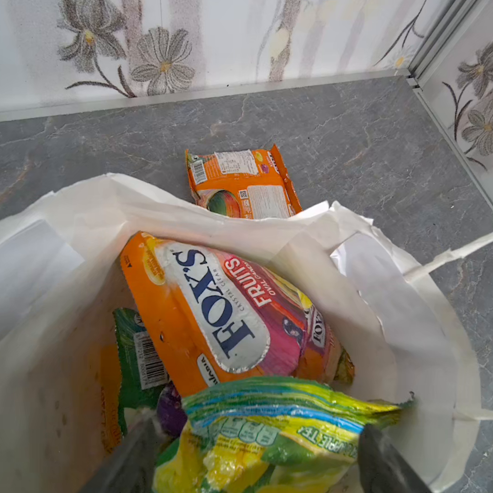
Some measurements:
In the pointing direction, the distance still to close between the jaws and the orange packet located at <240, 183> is 37.1 centimetres.
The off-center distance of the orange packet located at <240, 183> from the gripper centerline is 1.9 centimetres to the left.
